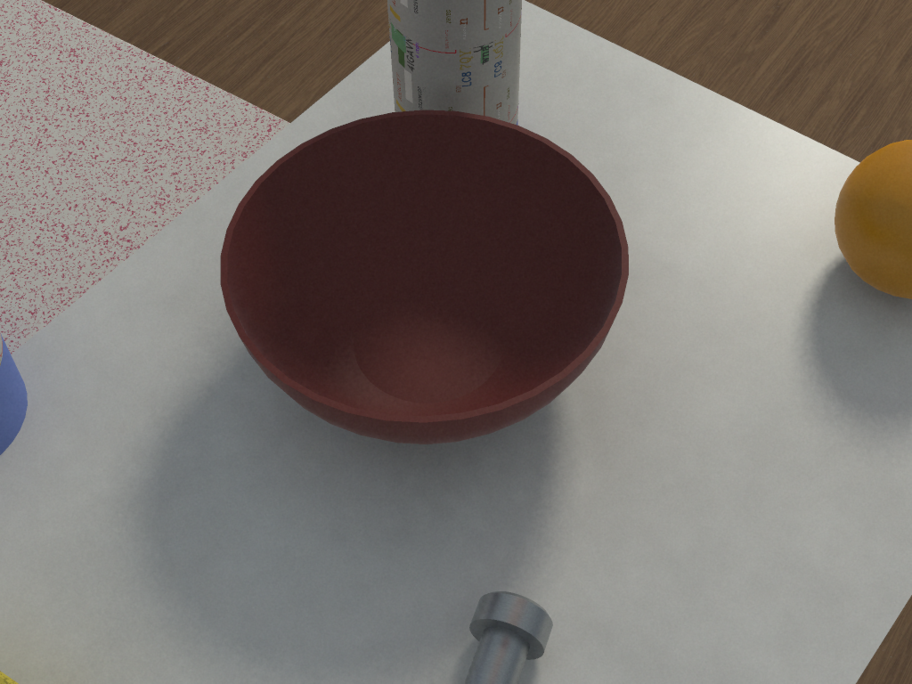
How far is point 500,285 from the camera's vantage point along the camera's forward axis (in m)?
0.641

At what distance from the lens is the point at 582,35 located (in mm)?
760

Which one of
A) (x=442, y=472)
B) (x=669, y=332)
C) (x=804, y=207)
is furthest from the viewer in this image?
(x=804, y=207)

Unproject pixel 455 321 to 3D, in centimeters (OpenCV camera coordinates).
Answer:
(0.0, -1.0, 63.2)

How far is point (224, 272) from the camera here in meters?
0.568

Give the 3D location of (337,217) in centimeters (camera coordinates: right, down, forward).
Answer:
(-5.7, -6.0, 63.9)

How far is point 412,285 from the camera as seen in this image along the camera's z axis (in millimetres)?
646

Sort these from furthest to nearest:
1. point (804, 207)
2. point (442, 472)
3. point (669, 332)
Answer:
point (804, 207)
point (669, 332)
point (442, 472)

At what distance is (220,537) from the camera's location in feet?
1.866

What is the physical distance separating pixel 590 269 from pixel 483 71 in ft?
0.373

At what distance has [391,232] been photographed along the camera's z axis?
0.650m

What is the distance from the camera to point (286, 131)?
2.350ft

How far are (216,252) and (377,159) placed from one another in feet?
0.318

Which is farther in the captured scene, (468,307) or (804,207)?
(804,207)

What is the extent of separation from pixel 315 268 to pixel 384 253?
0.120 ft

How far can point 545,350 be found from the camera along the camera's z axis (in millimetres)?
610

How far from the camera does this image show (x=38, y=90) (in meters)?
0.739

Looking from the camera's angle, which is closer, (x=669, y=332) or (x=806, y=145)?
(x=669, y=332)

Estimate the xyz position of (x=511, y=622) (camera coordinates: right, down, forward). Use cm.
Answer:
(2.1, 10.8, 51.0)

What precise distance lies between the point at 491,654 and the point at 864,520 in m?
0.178

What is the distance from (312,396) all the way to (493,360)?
0.117 metres

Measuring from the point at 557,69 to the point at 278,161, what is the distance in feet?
0.674

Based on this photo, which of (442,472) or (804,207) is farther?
(804,207)
